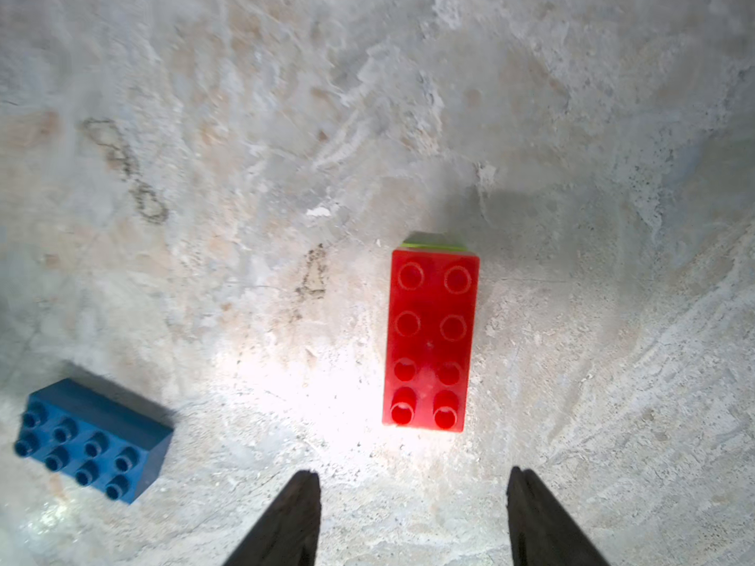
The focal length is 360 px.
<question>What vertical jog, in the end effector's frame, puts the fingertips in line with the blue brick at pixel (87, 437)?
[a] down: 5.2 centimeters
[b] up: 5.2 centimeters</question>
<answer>a</answer>
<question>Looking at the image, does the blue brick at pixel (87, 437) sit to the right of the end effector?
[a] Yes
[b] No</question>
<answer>b</answer>
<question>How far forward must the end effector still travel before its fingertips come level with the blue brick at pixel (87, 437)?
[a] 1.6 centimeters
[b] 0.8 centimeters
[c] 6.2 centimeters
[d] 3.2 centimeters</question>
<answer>c</answer>
